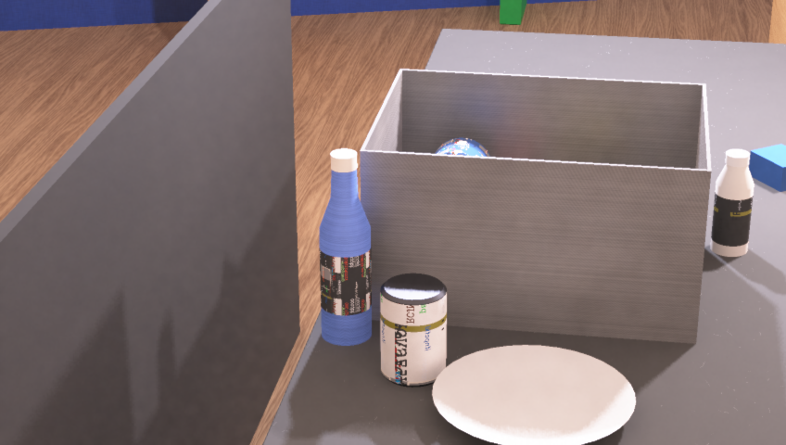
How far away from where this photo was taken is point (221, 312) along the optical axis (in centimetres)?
265.3

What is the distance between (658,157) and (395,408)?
1.897ft

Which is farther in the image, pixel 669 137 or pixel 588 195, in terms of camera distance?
pixel 669 137

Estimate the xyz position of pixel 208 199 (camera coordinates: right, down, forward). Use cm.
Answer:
(-29.6, -3.6, 251.9)

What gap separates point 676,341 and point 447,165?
1.129 ft

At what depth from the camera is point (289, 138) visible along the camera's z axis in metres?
3.103

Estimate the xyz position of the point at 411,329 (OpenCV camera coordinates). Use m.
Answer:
(0.020, 0.118, 1.726)

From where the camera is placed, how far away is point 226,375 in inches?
106.80

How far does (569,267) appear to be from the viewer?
1838mm

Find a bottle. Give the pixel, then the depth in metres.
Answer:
(345, 258), 1.802 metres

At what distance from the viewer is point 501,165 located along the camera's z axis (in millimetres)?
1799

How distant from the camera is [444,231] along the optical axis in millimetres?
1844

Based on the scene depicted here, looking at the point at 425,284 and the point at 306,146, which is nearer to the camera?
the point at 425,284

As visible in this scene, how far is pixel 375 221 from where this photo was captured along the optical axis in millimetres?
1853

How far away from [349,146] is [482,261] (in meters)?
2.479

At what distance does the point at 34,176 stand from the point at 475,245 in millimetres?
2497

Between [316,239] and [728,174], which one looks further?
[316,239]

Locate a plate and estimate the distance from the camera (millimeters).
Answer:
[533, 396], 1734 millimeters

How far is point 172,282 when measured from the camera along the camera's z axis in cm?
234.8
